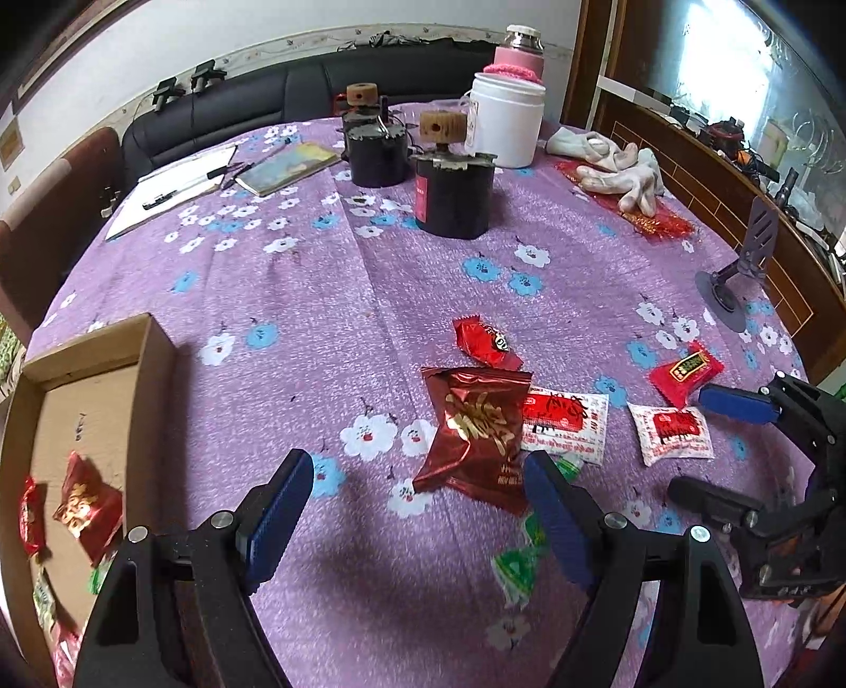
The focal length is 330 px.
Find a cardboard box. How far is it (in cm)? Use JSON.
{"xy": [154, 349], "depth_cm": 14.2}
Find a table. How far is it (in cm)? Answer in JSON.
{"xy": [296, 275], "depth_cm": 20.4}
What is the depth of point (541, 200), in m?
0.241
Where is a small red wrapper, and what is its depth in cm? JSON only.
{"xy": [484, 344], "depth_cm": 16.4}
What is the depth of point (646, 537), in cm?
6.2
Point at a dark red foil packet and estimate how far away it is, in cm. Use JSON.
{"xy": [478, 432], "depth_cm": 12.9}
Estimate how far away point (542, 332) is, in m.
0.188
